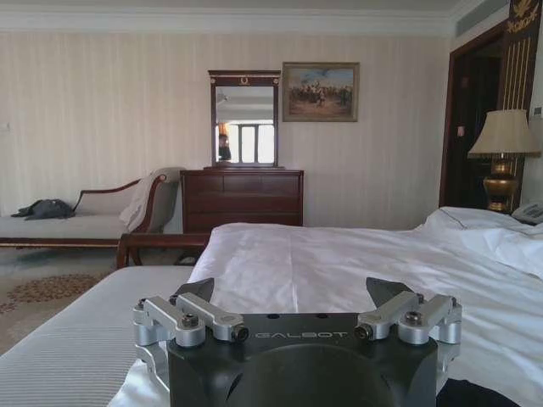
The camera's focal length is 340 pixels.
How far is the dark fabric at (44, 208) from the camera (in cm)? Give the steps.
True size ≈ 49.3 cm
Edge pixels: (18, 210), (70, 208)
Size in the image = sqrt((70 - 18)^2 + (210 - 208)^2) = 52 px
Depth = focal length * true size / size in the image = 340 * 49.3 / 52 = 322.3 cm
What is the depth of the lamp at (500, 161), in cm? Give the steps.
True size ≈ 59.7 cm
Edge pixels: (486, 192), (525, 110)
Size in the image = sqrt((525 - 486)^2 + (192 - 110)^2) = 91 px
Depth = focal length * true size / size in the image = 340 * 59.7 / 91 = 223.1 cm
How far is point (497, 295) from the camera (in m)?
0.845
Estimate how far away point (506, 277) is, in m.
0.980
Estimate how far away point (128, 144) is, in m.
3.543
